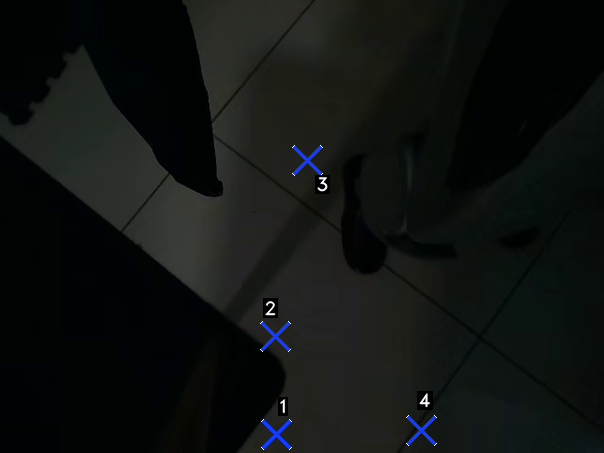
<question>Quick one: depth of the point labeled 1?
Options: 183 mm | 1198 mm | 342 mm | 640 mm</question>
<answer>640 mm</answer>
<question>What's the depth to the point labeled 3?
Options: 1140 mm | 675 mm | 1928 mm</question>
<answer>675 mm</answer>
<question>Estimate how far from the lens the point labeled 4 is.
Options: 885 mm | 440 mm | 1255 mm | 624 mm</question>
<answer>624 mm</answer>
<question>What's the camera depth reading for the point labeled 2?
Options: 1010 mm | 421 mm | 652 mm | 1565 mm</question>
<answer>652 mm</answer>
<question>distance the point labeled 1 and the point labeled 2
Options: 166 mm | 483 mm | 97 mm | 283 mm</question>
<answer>166 mm</answer>
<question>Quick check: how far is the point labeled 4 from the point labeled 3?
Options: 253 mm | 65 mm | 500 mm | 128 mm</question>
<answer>500 mm</answer>
